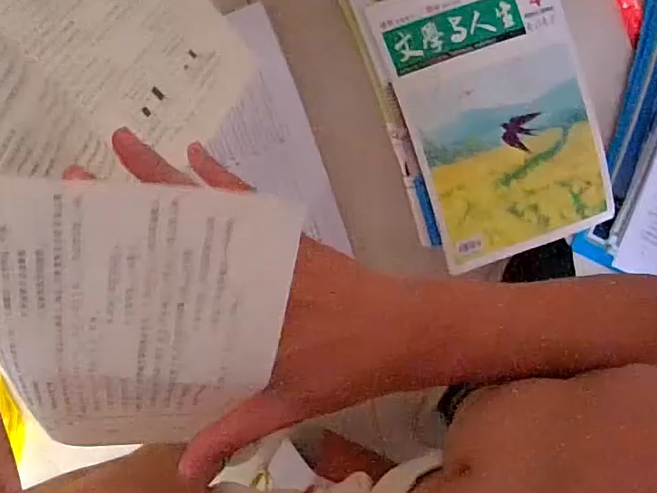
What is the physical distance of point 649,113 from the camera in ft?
1.786

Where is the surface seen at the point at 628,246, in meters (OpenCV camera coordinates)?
(0.345, 0.001, 0.568)

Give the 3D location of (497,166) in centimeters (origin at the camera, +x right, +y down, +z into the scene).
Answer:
(16.1, -7.4, 50.5)

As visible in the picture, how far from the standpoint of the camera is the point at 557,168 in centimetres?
51.0

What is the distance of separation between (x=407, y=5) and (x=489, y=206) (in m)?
0.198

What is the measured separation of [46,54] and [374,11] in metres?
0.280

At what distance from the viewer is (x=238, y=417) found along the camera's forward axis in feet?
0.848

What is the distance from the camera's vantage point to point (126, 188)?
0.639 feet

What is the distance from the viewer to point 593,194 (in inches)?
20.25

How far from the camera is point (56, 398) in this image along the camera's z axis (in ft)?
0.795

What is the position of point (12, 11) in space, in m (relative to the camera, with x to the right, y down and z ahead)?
(-0.182, -0.144, 0.272)

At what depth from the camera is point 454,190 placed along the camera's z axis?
0.510 metres

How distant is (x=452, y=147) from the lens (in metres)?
0.495

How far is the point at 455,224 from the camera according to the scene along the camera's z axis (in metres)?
0.518
